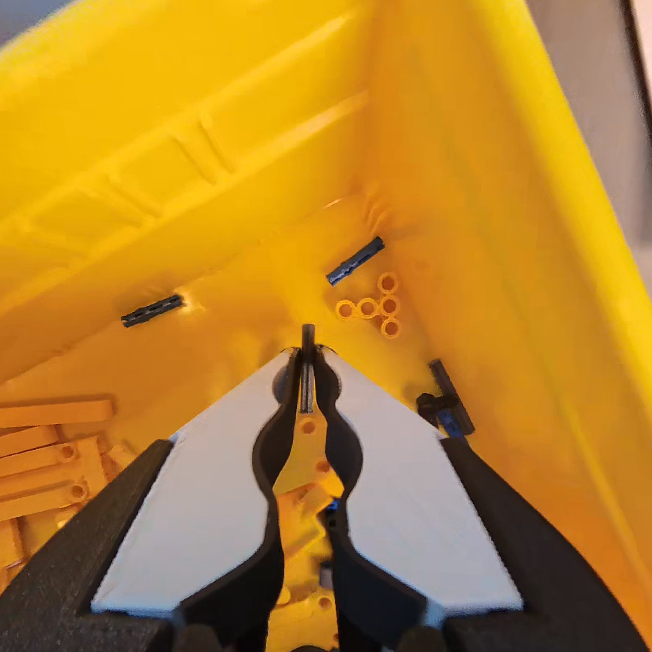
Prompt: distance camera the thin black pin at (306, 334)
Response: The z-distance from the camera to the thin black pin at (306, 334) is 14.6 cm.

Prompt: Q: distance between pixel (332, 127) and pixel (644, 415)?
Response: The direct distance between pixel (332, 127) and pixel (644, 415) works out to 9.9 cm.

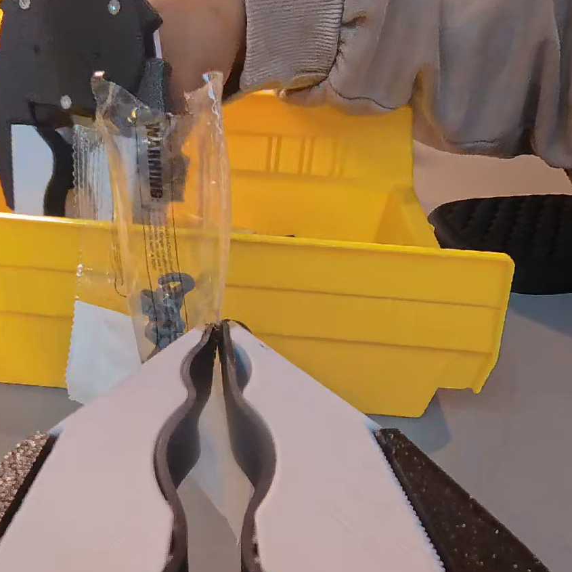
Prompt: distance camera pixel (16, 105)
Response: The z-distance from the camera to pixel (16, 105) is 26.6 cm.

Prompt: Q: distance between the yellow bin at (281, 298) and the grey table at (563, 474)?
Response: The direct distance between the yellow bin at (281, 298) and the grey table at (563, 474) works out to 16.5 cm.

